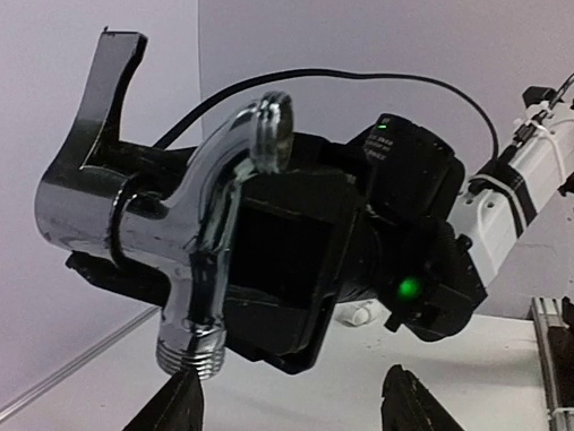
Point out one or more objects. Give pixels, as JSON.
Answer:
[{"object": "faucet", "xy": [177, 229]}]

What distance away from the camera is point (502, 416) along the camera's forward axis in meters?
0.429

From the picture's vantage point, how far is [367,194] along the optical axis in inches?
6.33

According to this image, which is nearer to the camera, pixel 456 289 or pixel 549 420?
pixel 456 289

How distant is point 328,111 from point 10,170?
1.859ft

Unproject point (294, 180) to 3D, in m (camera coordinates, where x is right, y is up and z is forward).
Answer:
(0.003, 0.012, 0.131)

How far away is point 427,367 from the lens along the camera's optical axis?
55.2 cm

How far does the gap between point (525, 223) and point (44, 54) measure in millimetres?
644

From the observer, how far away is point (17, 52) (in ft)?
1.400

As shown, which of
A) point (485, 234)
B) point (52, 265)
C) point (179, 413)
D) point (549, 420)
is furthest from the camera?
point (52, 265)

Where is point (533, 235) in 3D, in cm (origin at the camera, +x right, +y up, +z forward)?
(45.8, -4.4, 61.7)

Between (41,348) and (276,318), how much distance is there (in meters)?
0.590

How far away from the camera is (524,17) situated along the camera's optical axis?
50.6 centimetres

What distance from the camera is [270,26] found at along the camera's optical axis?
2.345ft

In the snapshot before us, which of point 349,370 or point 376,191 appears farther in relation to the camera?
point 349,370

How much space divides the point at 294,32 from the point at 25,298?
67.7 cm

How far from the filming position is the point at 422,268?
23.6 centimetres

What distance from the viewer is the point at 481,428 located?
0.418 metres
